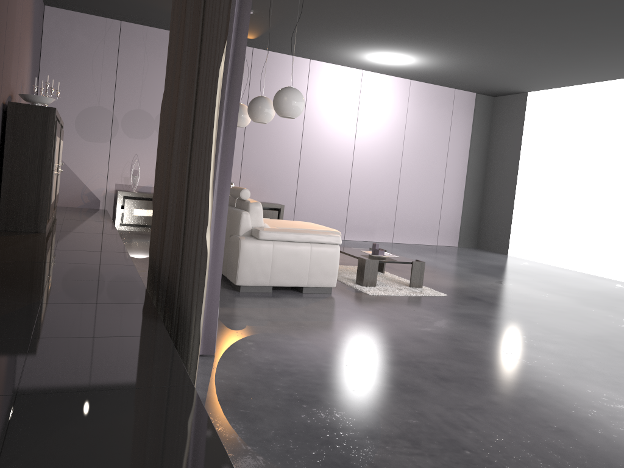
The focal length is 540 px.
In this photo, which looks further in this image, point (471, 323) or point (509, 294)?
point (509, 294)

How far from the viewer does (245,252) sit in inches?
175

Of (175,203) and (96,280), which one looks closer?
(96,280)

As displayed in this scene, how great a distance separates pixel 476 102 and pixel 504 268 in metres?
3.87

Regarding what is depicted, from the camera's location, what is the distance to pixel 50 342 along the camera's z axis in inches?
77.3

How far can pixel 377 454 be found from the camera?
2003mm

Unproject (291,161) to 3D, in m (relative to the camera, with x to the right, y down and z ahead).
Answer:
(-0.34, -0.77, 9.05)

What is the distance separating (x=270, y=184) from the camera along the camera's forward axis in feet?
29.3

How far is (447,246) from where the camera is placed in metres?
10.4

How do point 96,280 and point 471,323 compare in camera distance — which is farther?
point 471,323

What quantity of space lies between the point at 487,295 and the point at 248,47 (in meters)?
5.40

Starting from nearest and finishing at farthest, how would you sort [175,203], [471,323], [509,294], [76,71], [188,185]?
[188,185]
[175,203]
[471,323]
[509,294]
[76,71]

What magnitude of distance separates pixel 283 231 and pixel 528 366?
2.17m

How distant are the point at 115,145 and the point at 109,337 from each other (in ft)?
20.9

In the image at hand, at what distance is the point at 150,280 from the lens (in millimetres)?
3879

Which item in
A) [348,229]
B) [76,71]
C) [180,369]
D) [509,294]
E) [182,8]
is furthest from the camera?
[348,229]

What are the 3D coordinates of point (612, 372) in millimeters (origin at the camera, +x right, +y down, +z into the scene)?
(1866, 1024, 3357)

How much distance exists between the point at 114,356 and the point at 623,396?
264 cm

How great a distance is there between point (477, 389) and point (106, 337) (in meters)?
1.85

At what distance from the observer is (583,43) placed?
21.6 ft

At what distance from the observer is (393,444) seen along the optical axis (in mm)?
2098

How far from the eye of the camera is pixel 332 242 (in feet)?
15.6

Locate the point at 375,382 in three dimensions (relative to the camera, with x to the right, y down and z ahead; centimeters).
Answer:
(32, 89, 275)
